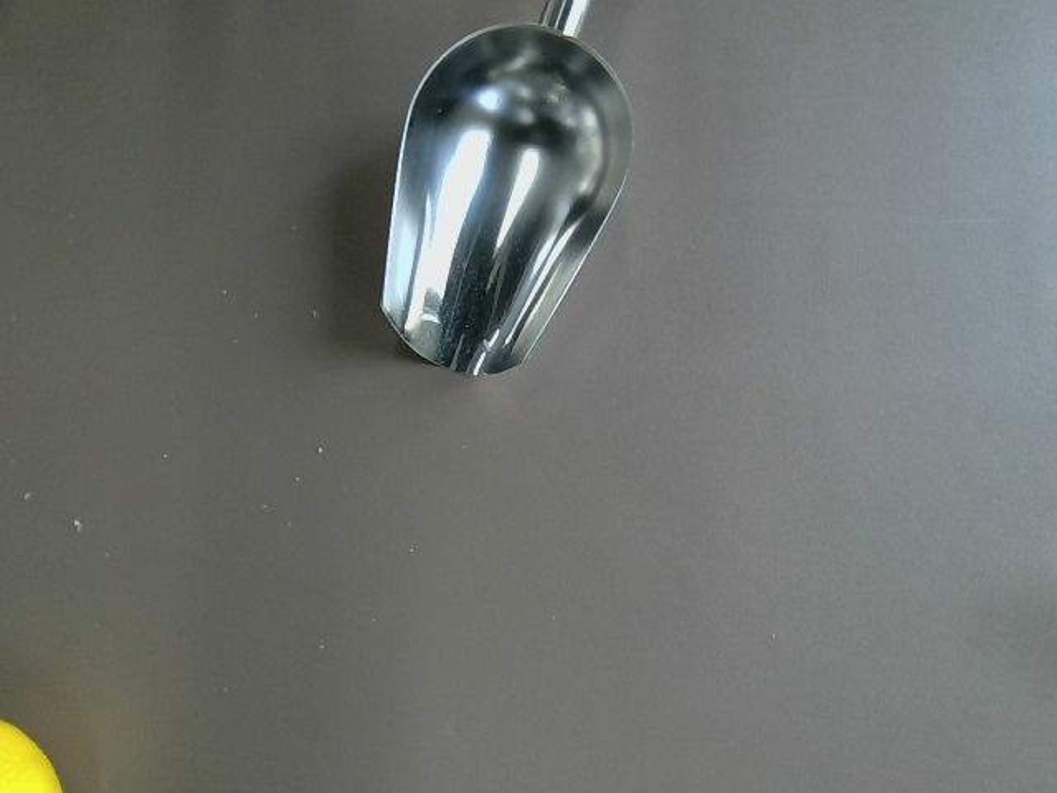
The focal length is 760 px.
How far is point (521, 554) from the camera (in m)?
0.345
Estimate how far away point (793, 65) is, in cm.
37.2
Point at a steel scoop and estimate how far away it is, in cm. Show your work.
Pixel: (516, 152)
Edge pixels: (398, 167), (615, 200)
Span in pixels = √((615 − 398)² + (200 − 167)²) = 219 px
Physical span ≈ 9.4 cm
Depth = focal length × physical span / span in pixels = 760 × 9.4 / 219 = 32.6 cm
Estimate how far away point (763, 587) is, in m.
0.343
